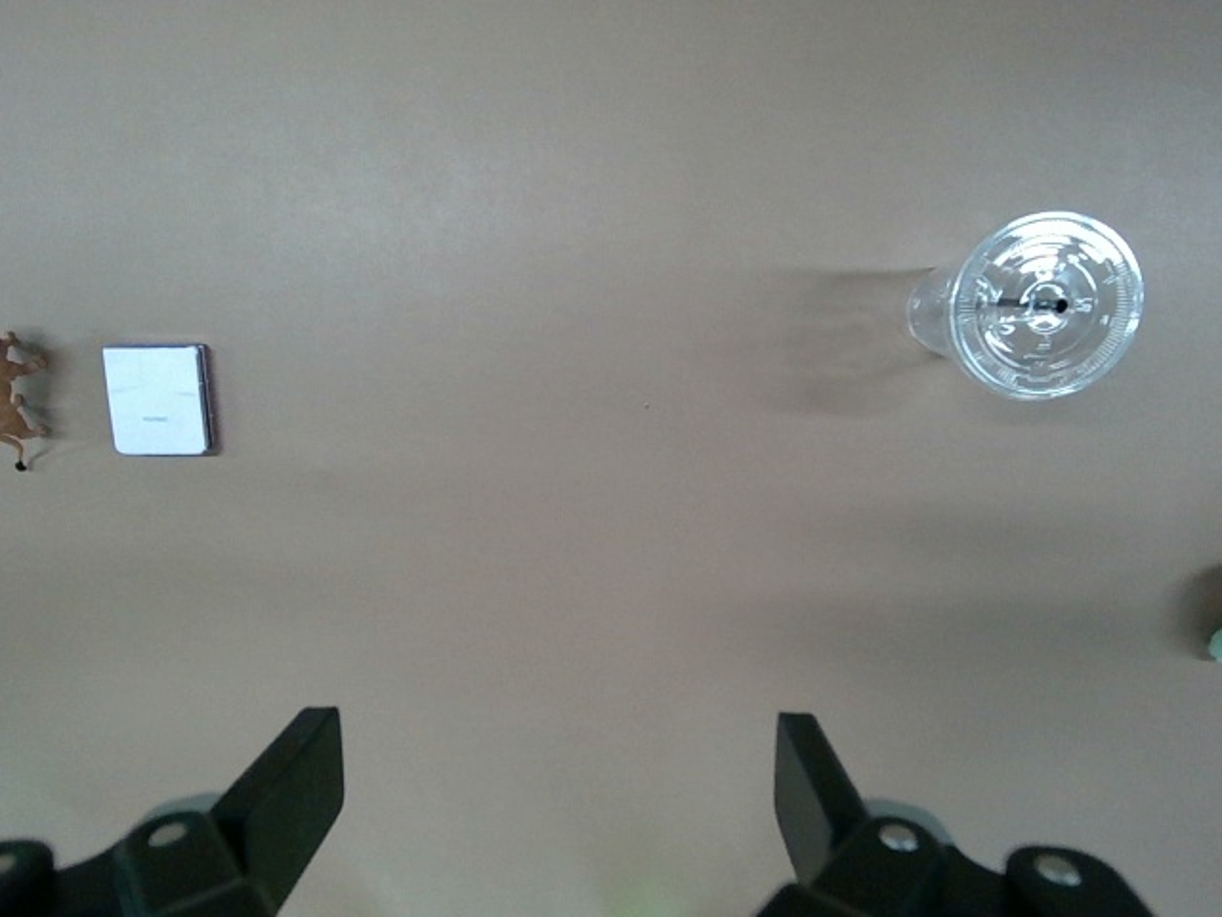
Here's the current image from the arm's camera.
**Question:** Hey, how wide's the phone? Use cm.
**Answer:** 8.1 cm

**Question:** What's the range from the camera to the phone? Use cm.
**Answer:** 56.9 cm

